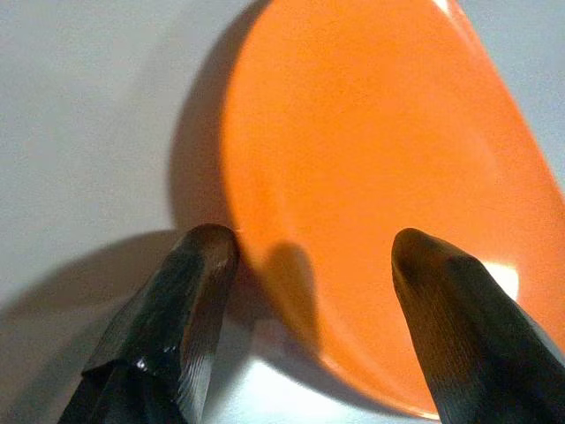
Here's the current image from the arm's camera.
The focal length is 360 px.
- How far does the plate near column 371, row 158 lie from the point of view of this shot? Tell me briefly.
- Depth: 15.3 cm.
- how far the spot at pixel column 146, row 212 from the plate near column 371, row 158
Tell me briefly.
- Close to 9.5 cm.
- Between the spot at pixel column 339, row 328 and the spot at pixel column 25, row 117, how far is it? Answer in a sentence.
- I'd say 10.9 cm.
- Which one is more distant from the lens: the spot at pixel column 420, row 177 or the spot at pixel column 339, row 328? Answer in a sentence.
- My answer is the spot at pixel column 420, row 177.
